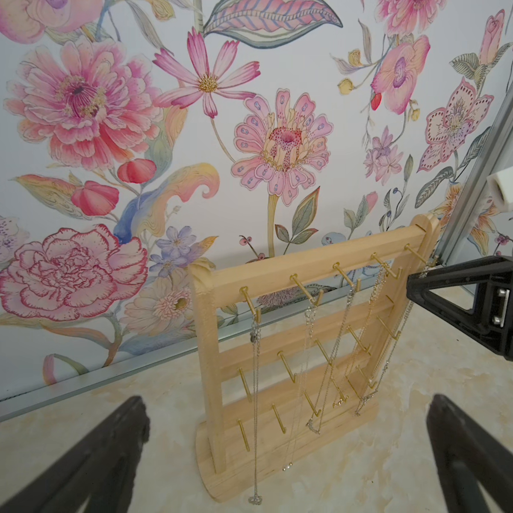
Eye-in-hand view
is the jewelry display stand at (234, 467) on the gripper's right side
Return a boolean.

false

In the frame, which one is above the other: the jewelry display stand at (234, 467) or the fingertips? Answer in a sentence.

The fingertips appear above the jewelry display stand at (234, 467) in the frame.

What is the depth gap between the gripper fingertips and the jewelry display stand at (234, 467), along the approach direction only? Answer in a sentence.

The jewelry display stand at (234, 467) lies ahead of the gripper tips, along the gripper axis, by 0.130m.

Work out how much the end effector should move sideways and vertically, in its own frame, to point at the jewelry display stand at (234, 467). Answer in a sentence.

To line the gripper up with the jewelry display stand at (234, 467) in its own frame, it should move 0.064m left and 0.276m down.

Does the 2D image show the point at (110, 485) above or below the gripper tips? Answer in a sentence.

In the 2D image, the point at (110, 485) is below the gripper tips.

